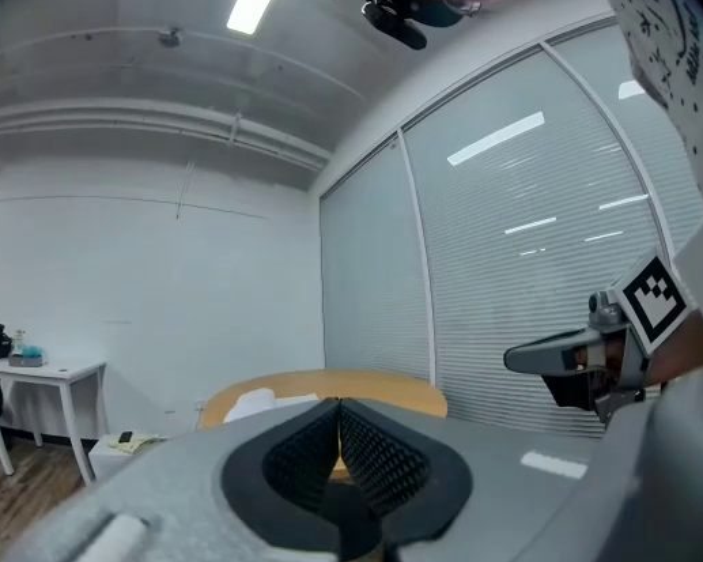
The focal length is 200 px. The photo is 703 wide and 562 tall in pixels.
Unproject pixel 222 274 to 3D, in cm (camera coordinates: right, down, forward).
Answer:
(-118.7, -8.0, 168.9)

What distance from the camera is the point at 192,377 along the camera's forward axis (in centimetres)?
131.8

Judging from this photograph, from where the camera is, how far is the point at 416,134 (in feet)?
4.136

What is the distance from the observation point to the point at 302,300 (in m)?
2.133

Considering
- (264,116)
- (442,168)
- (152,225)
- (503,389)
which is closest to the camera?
(503,389)

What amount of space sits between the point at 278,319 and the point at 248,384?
1.028m

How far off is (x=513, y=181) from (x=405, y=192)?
66.5cm

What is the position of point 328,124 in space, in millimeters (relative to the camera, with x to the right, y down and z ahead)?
(-251, -1916, 2192)

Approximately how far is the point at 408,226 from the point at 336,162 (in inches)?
50.59

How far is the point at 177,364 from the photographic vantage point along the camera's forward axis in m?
1.272

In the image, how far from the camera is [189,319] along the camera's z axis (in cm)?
142.5

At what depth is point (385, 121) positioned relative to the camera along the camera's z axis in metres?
1.502

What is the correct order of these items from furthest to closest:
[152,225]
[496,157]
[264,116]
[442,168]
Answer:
[264,116]
[152,225]
[442,168]
[496,157]

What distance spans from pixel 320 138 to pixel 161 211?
6.629 ft

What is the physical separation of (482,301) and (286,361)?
68.86 inches

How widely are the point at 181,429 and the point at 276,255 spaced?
1889mm

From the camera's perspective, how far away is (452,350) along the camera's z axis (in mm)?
961

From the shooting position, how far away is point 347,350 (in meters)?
1.605

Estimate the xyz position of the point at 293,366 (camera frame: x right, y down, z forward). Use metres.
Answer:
(-0.584, 0.860, 1.895)

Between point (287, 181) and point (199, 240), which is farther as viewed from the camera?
point (287, 181)

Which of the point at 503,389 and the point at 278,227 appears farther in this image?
the point at 278,227

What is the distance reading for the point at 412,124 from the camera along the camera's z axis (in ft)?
4.222

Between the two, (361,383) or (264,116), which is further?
(264,116)
